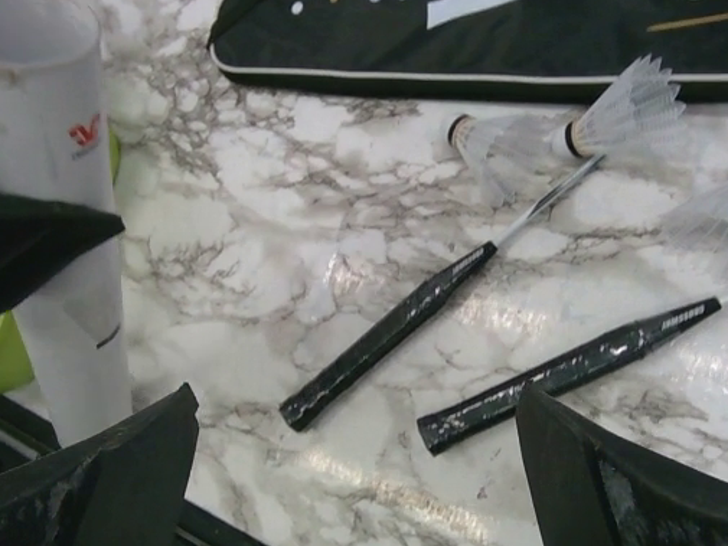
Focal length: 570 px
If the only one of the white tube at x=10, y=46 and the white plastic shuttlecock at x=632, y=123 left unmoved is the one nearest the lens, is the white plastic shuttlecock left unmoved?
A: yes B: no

B

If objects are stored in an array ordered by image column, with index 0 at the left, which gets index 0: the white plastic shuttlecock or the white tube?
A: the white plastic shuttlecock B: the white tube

B

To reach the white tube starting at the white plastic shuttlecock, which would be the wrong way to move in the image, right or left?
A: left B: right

B

